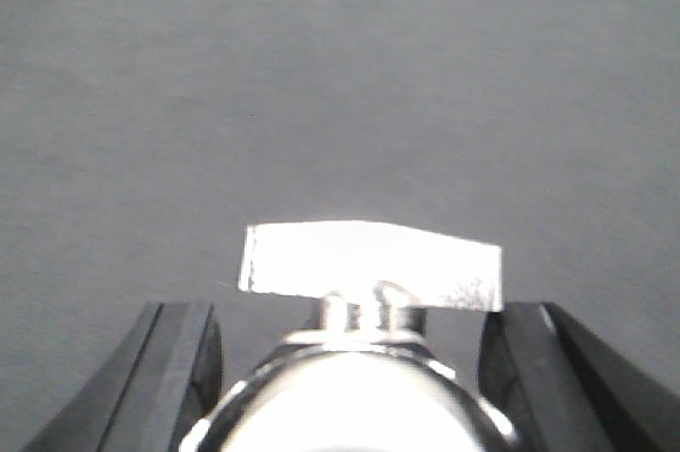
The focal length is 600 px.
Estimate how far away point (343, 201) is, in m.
0.501
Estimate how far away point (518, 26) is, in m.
0.698
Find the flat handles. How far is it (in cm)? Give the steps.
Location: (369, 263)
Opposite edges: (242, 254), (501, 270)
Size in pixels = sqrt((501 - 242)**2 + (270 - 254)**2) = 259 px
Actual size ~ 4.9 cm
Depth = focal length * actual size / size in pixels = 600 * 4.9 / 259 = 11.4 cm
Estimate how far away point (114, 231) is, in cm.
48.7
